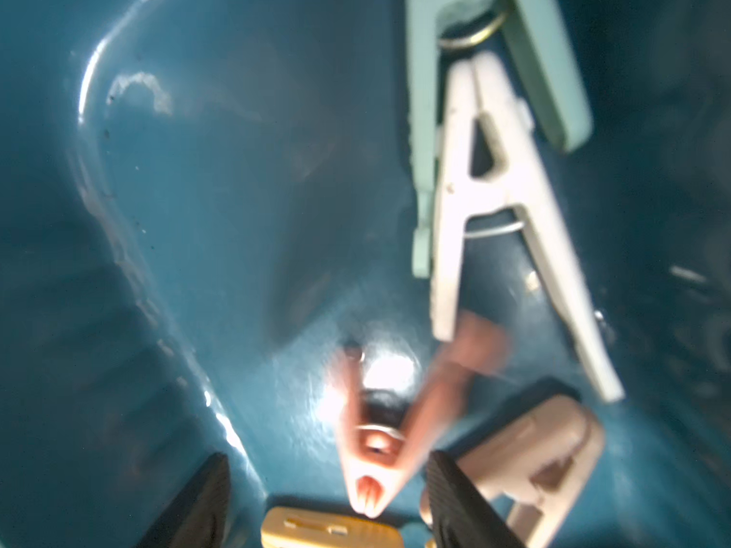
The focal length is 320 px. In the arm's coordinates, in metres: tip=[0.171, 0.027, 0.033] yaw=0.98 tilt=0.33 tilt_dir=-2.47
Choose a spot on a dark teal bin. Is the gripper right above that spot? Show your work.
Dark teal bin: pixel (144, 217)
Where the gripper would land: (350, 415)
Error right in the image ≈ -0.073 m
Error up in the image ≈ 0.062 m
Image right, in the arm's axes = (cos(yaw), sin(yaw)) = (cos(0.98), sin(0.98)) = (0.557, 0.830)
Image up, in the arm's axes = (-sin(yaw), cos(yaw)) = (-0.830, 0.557)
Move = error right × image right + error up × image up = -0.073 × (0.557, 0.830) + 0.062 × (-0.830, 0.557) = (-0.092, -0.026) m
Target = tip + move = (0.171, 0.027) + (-0.092, -0.026) = (0.079, 0.001) m
Distance to move = √((-0.092)² + (-0.026)²) = 0.096 m
Lined up (within 0.02 m)? 0.096 ≥ 0.02, so no
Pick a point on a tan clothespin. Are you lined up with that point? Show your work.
Tan clothespin: pixel (536, 462)
Where the gripper would land: (350, 415)
Error right in the image ≈ 0.054 m
Error up in the image ≈ 0.008 m, after correcting for the viewing angle (in raw pixels, the point is below the landing spot)
Image right, in the arm's axes = (cos(yaw), sin(yaw)) = (cos(0.98), sin(0.98)) = (0.557, 0.830)
Image up, in the arm's axes = (-sin(yaw), cos(yaw)) = (-0.830, 0.557)
Move = error right × image right + error up × image up = 0.054 × (0.557, 0.830) + 0.008 × (-0.830, 0.557) = (0.023, 0.049) m
Target = tip + move = (0.171, 0.027) + (0.023, 0.049) = (0.194, 0.076) m
Distance to move = √(0.023² + 0.049²) = 0.054 m
Lined up (within 0.02 m)? 0.054 ≥ 0.02, so no
